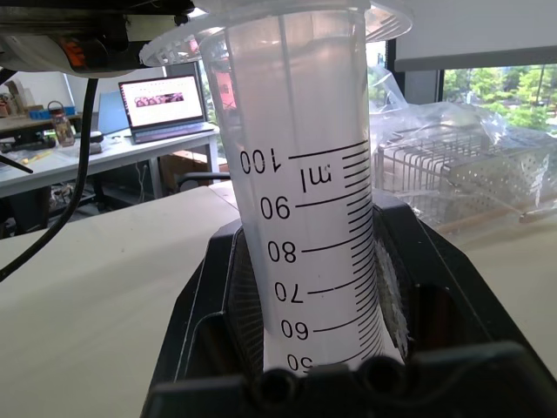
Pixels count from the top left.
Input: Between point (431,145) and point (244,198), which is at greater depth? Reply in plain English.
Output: That would be point (431,145).
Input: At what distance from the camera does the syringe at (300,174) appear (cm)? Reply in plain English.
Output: It's roughly 6.8 cm from the lens.
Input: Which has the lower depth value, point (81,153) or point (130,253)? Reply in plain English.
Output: It looks like point (81,153) is nearer.
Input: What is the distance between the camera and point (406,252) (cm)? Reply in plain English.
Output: Somewhere near 6.5 cm.
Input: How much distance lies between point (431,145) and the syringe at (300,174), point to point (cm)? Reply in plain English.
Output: About 37.1 cm, straight-line.
